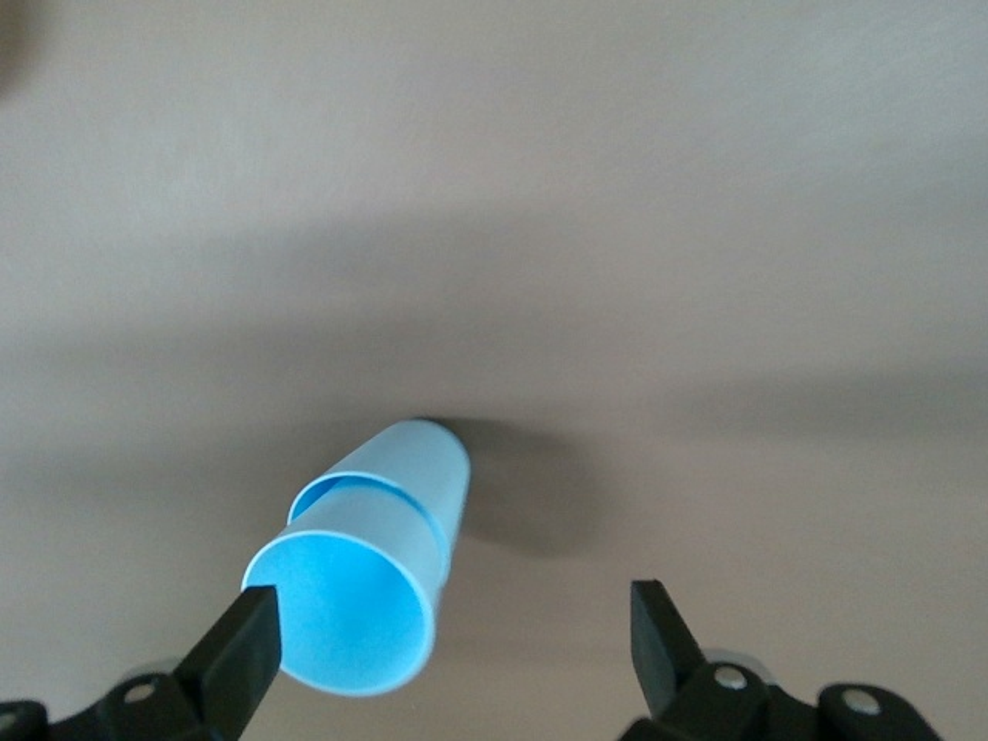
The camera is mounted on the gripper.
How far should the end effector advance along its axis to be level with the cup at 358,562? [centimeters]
Roughly 10.2 cm
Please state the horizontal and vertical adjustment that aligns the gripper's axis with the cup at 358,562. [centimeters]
Left 5.1 cm; down 3.8 cm
